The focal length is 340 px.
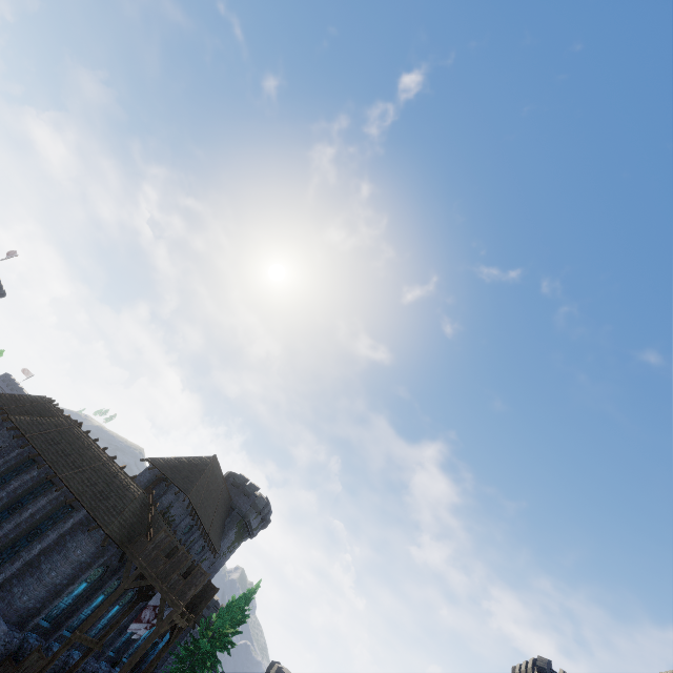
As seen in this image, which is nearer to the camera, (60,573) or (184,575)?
(60,573)

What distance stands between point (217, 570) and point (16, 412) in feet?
103

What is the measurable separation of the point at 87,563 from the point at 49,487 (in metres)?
6.51

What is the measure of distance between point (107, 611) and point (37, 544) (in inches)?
338

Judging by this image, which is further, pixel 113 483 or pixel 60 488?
pixel 113 483

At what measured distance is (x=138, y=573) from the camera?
74.4 feet

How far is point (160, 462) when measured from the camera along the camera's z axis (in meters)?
36.4

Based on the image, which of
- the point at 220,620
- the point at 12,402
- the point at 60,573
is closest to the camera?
the point at 60,573

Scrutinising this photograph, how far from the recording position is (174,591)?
72.1 feet

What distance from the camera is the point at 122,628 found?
2873cm

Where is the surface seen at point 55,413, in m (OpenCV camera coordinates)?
(-29.49, 8.10, 35.28)

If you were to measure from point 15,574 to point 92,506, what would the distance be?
15.7 ft

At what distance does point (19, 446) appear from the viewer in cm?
2761

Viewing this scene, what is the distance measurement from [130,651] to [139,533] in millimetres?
14982

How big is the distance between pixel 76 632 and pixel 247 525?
28636mm

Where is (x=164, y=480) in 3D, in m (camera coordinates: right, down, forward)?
(-17.95, 14.98, 35.12)

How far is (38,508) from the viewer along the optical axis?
2353 centimetres

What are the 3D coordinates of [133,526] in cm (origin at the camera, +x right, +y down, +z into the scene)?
(-1544, 1440, 2553)

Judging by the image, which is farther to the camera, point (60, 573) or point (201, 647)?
point (201, 647)

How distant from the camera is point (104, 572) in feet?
80.4

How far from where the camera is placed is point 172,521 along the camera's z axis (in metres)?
33.7

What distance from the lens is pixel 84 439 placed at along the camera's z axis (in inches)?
1171

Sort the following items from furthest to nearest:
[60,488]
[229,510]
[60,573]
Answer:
[229,510] → [60,488] → [60,573]
